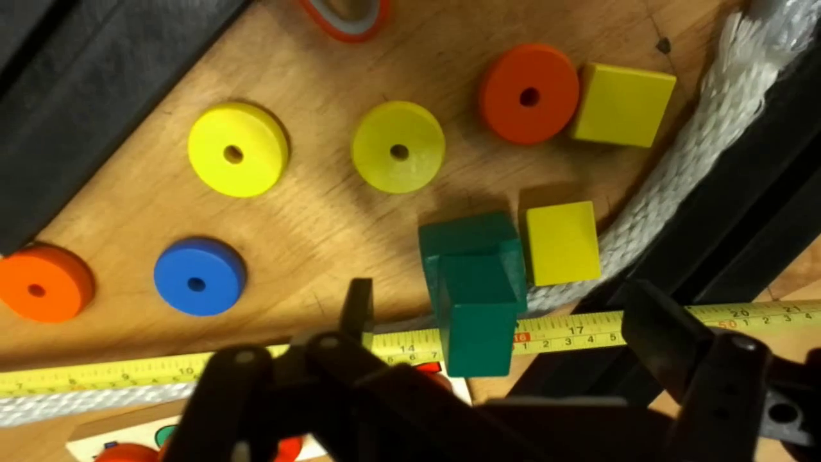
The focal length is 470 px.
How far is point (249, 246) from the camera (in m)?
0.212
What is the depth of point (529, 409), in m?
0.095
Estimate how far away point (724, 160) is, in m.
0.189
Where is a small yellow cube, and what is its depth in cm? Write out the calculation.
Pixel: (625, 94)
Endpoints: (580, 100), (664, 112)
Span in the image = √((664 - 580)² + (112 - 100)²) = 85 px
Physical span ≈ 3.3 cm
Distance = focal length × physical span / span in the image = 470 × 3.3 / 85 = 18.2 cm
